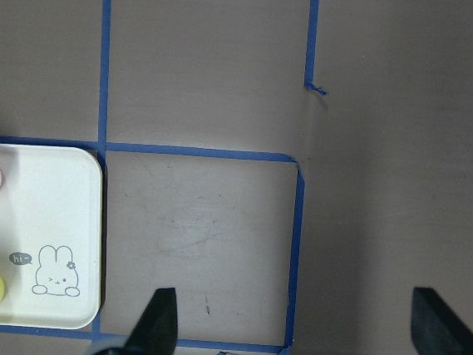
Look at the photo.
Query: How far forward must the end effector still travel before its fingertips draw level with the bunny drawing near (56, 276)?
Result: 30.1cm
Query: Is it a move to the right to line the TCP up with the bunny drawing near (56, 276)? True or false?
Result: false
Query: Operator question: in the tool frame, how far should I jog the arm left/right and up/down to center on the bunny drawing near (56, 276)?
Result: left: 27.7cm, down: 12.5cm
